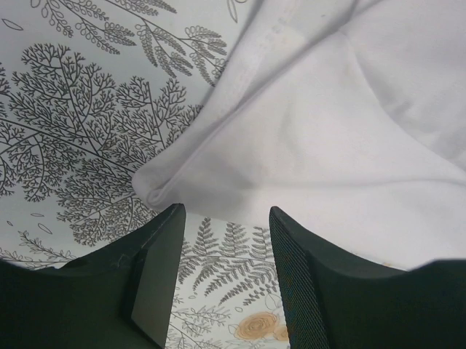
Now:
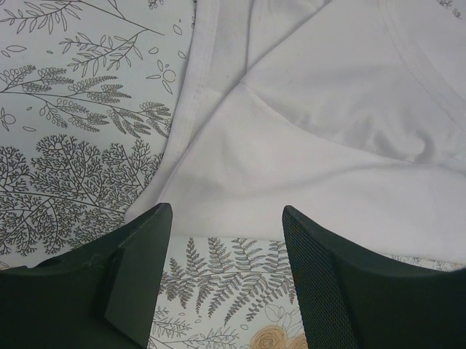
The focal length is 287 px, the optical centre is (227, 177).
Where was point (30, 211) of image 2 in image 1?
[8, 144]
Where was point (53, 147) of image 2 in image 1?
[48, 62]
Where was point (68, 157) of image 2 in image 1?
[69, 82]
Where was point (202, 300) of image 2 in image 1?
[202, 279]
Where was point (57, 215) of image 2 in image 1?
[45, 157]
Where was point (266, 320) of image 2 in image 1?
[263, 307]
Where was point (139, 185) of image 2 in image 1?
[160, 141]
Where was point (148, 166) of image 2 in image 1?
[177, 119]
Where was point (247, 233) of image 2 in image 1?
hidden
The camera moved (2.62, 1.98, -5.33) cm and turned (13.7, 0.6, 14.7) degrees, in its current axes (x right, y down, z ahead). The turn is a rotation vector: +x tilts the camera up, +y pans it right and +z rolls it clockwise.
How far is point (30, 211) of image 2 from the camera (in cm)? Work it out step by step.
Same point in image 1: (8, 144)
Lens distortion: small
Corrected for the turn = (8, 144) rotated by (-13.7, -0.6, -14.7) degrees = (5, 271)
Disparity in y = 271 − 211 = 60 px
Pixels from centre = 271 − 177 = 94 px
Depth = (focal length × move down − pixels from centre × move ahead) ÷ disparity = (287 × 1.98 − 94 × (-5.33)) ÷ 60 = (568.26 − (-501.02)) ÷ 60 = 1069.28 ÷ 60 = 17.8 cm
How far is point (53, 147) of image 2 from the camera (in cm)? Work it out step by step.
Same point in image 1: (48, 62)
Lens distortion: small
Corrected for the turn = (48, 62) rotated by (-13.7, -0.6, -14.7) degrees = (38, 181)
Disparity in y = 181 − 147 = 34 px
Pixels from centre = 181 − 177 = 4 px
Depth = (focal length × move down − pixels from centre × move ahead) ÷ disparity = (287 × 1.98 − 4 × (-5.33)) ÷ 34 = (568.26 − (-21.32)) ÷ 34 = 589.58 ÷ 34 = 17.3 cm
